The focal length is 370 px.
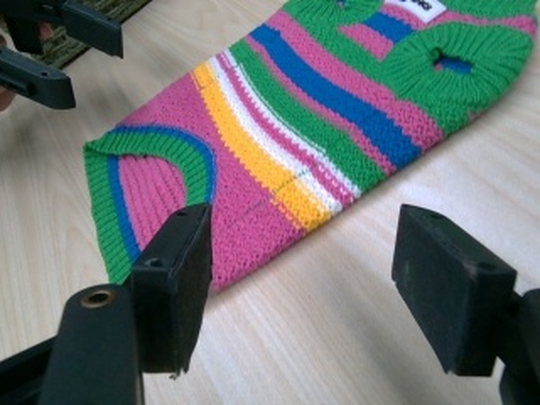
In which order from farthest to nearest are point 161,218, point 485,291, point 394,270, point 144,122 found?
point 144,122 > point 161,218 > point 394,270 > point 485,291

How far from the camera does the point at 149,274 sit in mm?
68

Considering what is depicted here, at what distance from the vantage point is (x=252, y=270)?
0.170 m

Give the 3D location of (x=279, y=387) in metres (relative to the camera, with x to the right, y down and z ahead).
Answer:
(0.004, 0.073, 0.145)

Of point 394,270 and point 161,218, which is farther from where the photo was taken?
point 161,218

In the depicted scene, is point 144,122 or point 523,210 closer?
point 523,210

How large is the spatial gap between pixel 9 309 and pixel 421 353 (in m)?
0.234

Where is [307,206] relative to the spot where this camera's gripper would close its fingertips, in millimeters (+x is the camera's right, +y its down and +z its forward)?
(10, -5, 59)

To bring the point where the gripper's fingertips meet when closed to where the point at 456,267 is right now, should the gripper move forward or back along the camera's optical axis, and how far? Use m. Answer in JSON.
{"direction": "back", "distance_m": 0.039}

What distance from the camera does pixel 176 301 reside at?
0.069 m

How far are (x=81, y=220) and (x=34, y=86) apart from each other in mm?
85

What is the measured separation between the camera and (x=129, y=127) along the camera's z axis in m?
0.256

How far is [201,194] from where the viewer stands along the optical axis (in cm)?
20.2

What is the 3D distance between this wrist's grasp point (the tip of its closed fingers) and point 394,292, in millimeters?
62

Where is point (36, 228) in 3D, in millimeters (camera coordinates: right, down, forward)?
(-164, 18, 254)

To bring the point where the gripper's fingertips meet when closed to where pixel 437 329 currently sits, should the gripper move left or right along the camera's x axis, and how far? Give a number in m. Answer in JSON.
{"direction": "right", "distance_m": 0.029}

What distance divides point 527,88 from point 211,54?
208 millimetres

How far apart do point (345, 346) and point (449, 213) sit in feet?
0.231

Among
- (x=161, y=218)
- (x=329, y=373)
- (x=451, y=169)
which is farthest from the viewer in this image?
(x=161, y=218)

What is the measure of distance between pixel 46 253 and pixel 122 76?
164 millimetres

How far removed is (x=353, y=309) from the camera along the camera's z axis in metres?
0.149

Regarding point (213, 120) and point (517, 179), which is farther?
point (213, 120)

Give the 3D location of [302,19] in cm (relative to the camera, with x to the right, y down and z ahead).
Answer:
(2.1, -12.0, 23.9)

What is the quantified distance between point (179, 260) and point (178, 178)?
0.156 meters

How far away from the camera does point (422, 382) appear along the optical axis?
0.128 m

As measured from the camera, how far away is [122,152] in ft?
0.811

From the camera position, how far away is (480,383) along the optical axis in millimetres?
116
